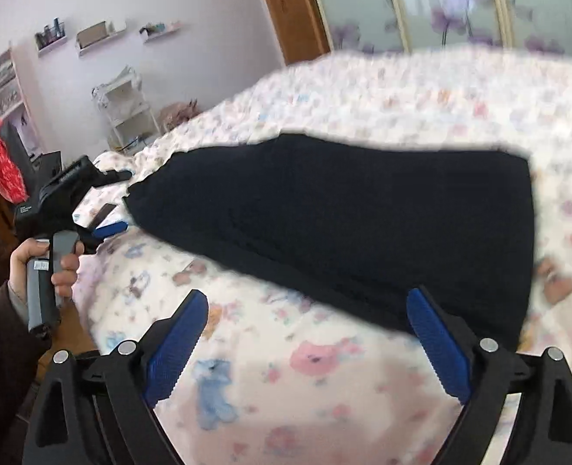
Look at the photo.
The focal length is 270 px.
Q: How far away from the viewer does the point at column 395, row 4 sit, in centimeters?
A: 140.2 cm
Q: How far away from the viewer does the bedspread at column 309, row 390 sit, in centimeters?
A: 13.8 cm
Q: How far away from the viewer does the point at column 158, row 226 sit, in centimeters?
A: 35.5 cm
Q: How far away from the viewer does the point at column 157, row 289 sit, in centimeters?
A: 25.0 cm
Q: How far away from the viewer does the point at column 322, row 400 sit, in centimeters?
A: 13.0 cm
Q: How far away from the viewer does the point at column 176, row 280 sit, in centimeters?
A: 25.4 cm
